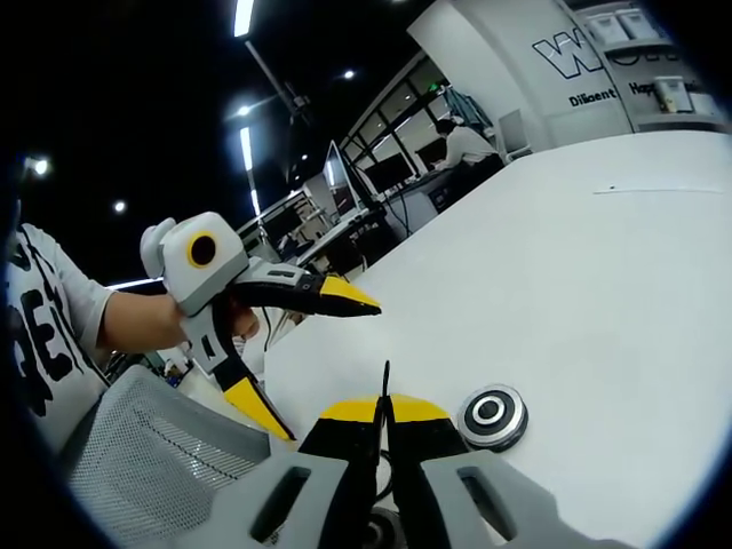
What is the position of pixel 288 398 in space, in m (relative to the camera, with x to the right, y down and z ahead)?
(-0.118, 0.156, 0.282)

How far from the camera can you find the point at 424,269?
1.333ft

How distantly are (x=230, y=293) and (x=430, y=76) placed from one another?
3.65 meters

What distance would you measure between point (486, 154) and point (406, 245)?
5.539 ft

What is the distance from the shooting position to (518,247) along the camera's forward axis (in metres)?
0.28

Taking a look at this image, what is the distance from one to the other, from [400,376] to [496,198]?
0.50 metres

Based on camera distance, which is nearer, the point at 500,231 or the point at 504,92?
the point at 500,231

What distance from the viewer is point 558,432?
8.8cm

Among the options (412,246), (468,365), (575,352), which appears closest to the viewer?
(575,352)

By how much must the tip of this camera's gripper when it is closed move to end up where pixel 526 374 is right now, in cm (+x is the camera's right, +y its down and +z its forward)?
(10.1, 0.4, 1.3)

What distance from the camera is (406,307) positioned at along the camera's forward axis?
0.33 metres

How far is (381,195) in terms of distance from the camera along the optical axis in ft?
8.18

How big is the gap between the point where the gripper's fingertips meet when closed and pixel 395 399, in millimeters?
29

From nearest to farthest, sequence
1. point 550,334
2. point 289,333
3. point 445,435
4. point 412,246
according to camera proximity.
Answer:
1. point 445,435
2. point 550,334
3. point 289,333
4. point 412,246

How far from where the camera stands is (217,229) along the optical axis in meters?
0.15

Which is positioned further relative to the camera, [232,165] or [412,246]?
[232,165]

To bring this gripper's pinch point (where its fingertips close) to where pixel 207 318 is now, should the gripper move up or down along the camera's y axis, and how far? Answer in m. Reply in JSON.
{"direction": "up", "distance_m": 0.033}

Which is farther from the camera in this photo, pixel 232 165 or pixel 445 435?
pixel 232 165

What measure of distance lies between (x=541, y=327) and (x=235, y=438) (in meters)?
0.34

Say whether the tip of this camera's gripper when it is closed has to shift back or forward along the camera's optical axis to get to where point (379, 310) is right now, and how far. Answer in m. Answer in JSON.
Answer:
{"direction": "forward", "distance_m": 0.056}

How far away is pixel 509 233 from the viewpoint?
33.2cm

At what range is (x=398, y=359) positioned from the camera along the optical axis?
0.24 meters

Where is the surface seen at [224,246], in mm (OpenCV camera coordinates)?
(-121, -28, 164)

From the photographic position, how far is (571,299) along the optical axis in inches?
6.37

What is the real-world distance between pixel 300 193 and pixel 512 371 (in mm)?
4841

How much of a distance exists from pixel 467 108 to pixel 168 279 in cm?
239.3

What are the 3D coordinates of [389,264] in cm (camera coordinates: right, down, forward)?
(2.7, -3.8, 53.9)
